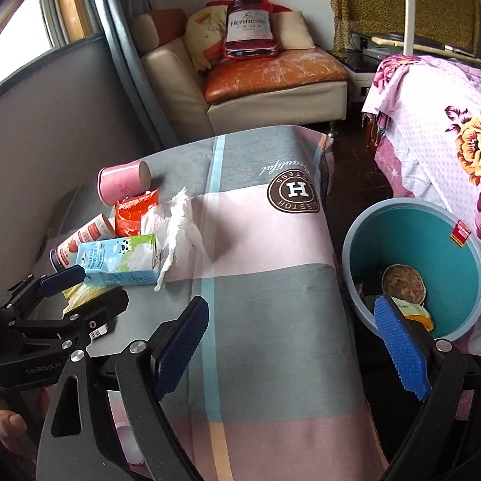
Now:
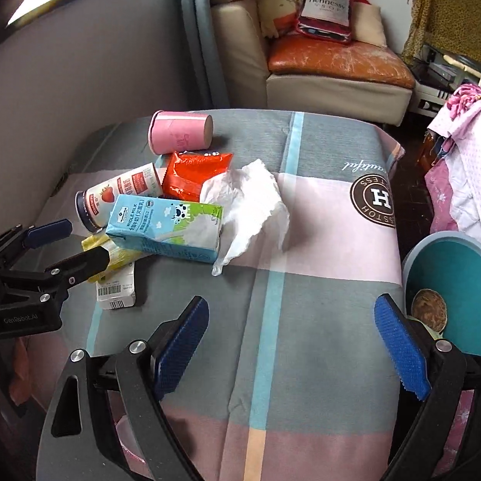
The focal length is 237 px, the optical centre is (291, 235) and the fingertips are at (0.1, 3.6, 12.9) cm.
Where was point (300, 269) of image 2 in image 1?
[227, 271]
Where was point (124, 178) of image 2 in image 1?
[82, 231]
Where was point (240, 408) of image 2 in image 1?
[197, 404]
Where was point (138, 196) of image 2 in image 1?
[93, 242]
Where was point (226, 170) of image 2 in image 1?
[156, 204]
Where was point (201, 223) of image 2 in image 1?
[140, 251]
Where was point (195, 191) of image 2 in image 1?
[136, 227]
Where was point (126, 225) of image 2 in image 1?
[88, 266]
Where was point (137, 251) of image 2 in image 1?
[102, 287]
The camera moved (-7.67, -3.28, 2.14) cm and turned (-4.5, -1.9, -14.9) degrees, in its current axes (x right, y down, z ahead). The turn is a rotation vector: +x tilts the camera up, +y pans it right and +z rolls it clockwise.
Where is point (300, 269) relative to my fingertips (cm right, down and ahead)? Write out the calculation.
Match in image 1: (227, 271)
Lens distortion: small
Corrected for the turn = (227, 271) rotated by (4.5, 1.9, 14.9) degrees = (231, 236)
Parallax in x = 231 − 300 = -69 px
Pixels from centre = 231 − 291 = -60 px
Depth = (focal length × move right − pixels from centre × move ahead) / parallax = (237 × (-7.67) − (-60) × 2.14) / (-69) = (-1817.79 − (-128.4)) / (-69) = -1689.39 / (-69) = 24.5 cm
Right of the camera = (x − centre x) × depth / focal length = (300 − 291) × 24.5 / 237 = 0.9 cm
Down from the camera = (y − centre y) × depth / focal length = (269 − 235) × 24.5 / 237 = 3.5 cm
Offset = (right, down, depth) − fingertips = (0.9, 3.5, 24.5) − (0.1, 3.6, 12.9) = (0.8, -0.1, 11.6) cm
Between the fingers? no
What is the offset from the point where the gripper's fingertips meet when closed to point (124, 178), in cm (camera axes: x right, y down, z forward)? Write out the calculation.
Match in image 1: (82, 231)
Lens distortion: too large to triangulate
Estimated depth ≈ 21.6 cm
Right of the camera ≈ -19.2 cm
Down from the camera ≈ -6.5 cm
Offset = (right, down, depth) − fingertips = (-19.2, -6.5, 21.6) − (0.1, 3.6, 12.9) = (-19.3, -10.1, 8.7) cm
Between the fingers? no
